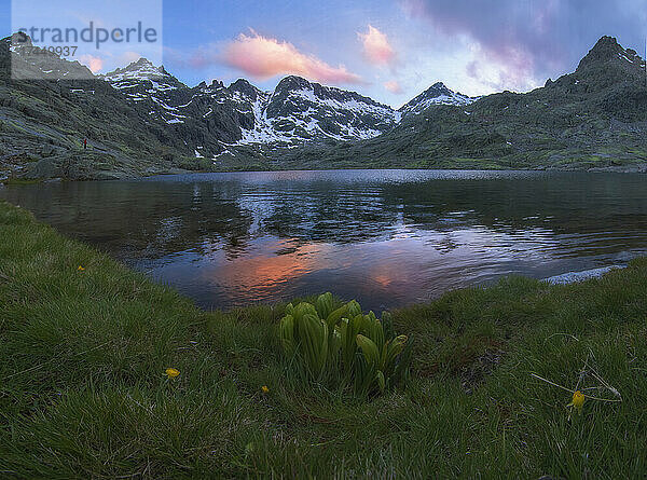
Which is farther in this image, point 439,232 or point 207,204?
point 207,204

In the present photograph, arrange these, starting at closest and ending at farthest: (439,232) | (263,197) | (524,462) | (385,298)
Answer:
(524,462) < (385,298) < (439,232) < (263,197)

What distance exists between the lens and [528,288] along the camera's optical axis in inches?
360

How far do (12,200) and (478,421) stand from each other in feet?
169

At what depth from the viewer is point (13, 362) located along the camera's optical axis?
351cm

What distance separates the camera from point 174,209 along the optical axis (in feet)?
115

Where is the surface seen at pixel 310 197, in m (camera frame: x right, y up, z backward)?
(-1.99, 6.20, -49.81)

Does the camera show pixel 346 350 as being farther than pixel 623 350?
Yes

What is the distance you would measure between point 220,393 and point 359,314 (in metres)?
2.54

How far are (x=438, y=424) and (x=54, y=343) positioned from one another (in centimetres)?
414

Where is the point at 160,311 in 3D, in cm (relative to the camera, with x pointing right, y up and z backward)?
(-268, -117, -554)

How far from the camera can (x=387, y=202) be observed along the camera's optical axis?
136ft

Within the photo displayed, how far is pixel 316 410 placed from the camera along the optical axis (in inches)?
152

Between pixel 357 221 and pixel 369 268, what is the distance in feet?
43.9

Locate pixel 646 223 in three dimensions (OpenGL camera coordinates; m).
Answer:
(22.44, 1.12, -23.47)

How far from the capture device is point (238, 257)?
1622 cm

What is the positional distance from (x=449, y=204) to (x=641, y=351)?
122 feet

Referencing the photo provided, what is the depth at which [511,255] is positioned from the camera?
15781 mm

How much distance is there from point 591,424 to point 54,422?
12.3 ft

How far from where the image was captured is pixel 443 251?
54.8 feet

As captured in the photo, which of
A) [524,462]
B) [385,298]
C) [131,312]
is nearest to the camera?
[524,462]

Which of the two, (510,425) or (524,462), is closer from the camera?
(524,462)

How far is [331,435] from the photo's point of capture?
3.38 m
